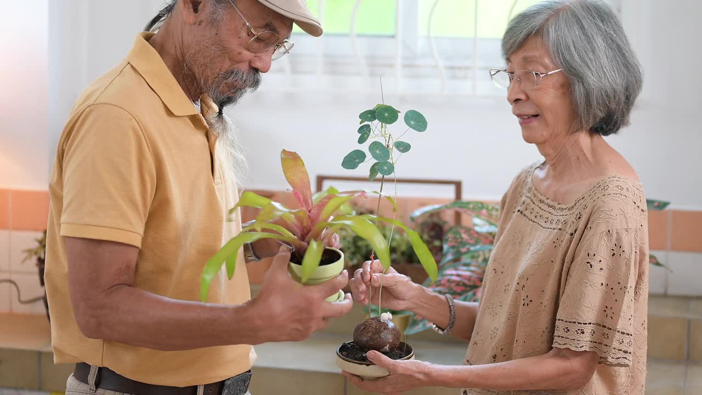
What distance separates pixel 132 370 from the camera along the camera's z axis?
1.16 meters

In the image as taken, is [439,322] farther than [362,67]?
No

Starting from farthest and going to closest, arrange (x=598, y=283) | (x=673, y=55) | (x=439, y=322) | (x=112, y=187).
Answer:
(x=673, y=55) → (x=439, y=322) → (x=598, y=283) → (x=112, y=187)

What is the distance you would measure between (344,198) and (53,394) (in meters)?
1.99

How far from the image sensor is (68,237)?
39.8 inches

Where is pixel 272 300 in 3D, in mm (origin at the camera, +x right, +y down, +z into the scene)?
(-131, 173, 1021)

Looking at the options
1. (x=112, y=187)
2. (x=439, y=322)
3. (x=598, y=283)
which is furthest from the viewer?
(x=439, y=322)

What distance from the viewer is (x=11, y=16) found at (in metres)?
2.71

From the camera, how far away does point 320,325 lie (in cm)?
108

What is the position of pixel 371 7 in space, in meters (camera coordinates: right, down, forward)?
(0.10, -0.94, 3.00)

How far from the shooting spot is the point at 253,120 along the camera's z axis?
119 inches

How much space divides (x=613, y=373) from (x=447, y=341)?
4.45 feet

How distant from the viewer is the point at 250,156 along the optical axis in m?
3.04

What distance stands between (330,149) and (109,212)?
2037 millimetres

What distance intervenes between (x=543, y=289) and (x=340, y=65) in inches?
76.2

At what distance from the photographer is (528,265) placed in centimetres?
140

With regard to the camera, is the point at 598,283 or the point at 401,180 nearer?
the point at 598,283

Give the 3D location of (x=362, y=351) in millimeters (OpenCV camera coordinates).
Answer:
(26, 351, 1386)

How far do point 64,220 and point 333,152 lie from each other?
205 cm

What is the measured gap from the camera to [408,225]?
284 cm

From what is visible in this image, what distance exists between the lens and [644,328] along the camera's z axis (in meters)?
1.38

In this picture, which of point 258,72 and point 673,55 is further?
point 673,55

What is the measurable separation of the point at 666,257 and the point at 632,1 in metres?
1.18
